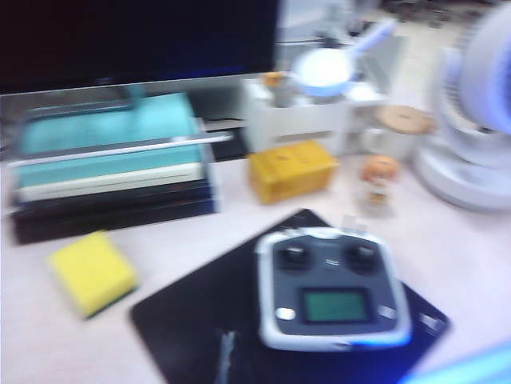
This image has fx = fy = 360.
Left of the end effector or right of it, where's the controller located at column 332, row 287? right
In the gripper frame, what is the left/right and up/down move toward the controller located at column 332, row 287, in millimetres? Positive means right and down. (91, 229)
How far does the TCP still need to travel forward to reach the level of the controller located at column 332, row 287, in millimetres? 261
